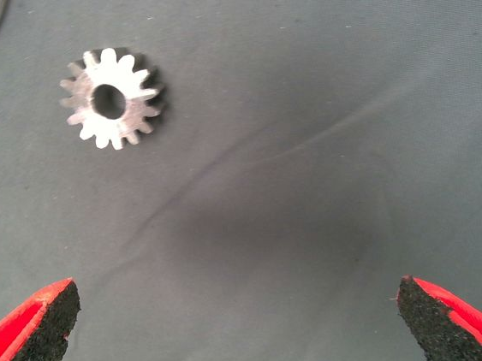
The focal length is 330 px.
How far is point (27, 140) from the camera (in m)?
0.170
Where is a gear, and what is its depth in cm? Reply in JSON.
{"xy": [108, 98], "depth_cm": 14.3}
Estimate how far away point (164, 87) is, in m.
0.155
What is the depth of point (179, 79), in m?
0.153
